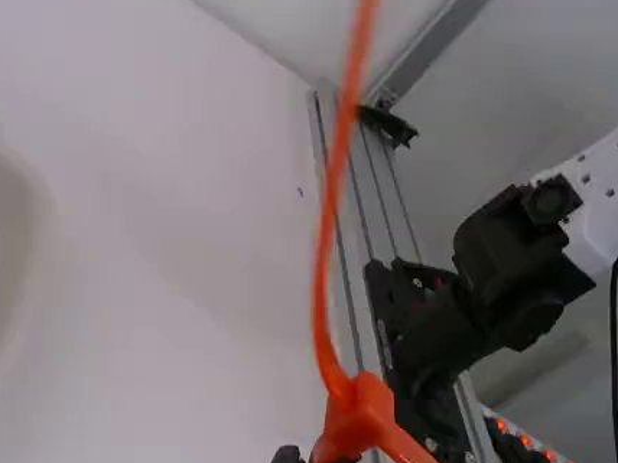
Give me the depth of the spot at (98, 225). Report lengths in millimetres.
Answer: 393
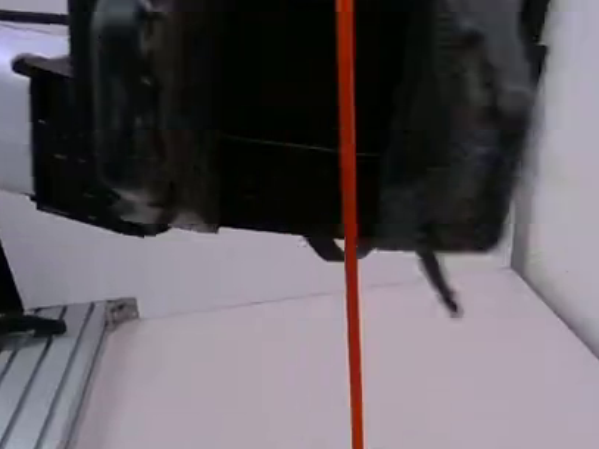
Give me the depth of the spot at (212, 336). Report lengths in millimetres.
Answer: 842
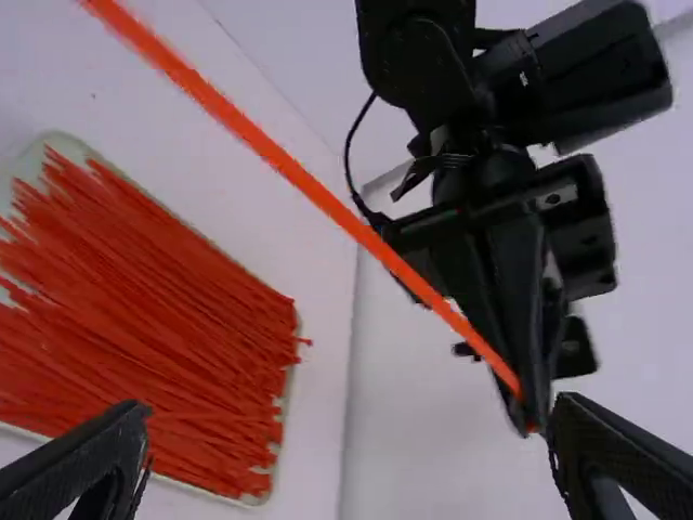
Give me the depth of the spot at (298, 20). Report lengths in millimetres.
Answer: 714
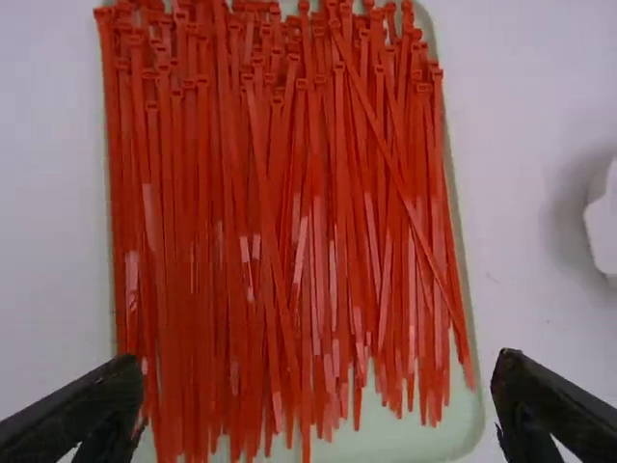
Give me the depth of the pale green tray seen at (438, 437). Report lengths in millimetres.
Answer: 286
